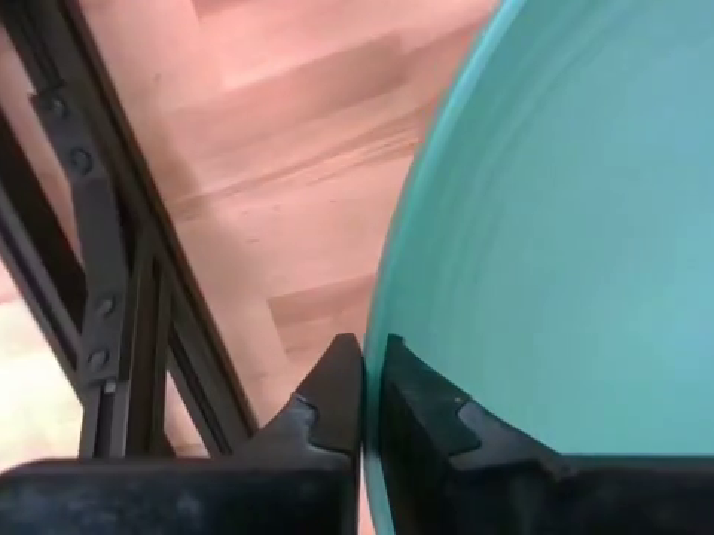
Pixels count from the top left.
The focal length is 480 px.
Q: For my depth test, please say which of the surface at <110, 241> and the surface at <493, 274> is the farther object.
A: The surface at <110, 241>
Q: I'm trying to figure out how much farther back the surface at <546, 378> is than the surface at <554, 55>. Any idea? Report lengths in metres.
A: 0.038 metres
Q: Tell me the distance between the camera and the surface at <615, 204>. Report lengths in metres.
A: 0.143 metres
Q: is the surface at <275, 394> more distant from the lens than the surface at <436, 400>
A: Yes
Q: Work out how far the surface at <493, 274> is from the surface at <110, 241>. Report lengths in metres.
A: 0.152 metres
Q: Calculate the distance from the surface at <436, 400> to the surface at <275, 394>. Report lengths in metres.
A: 0.191 metres
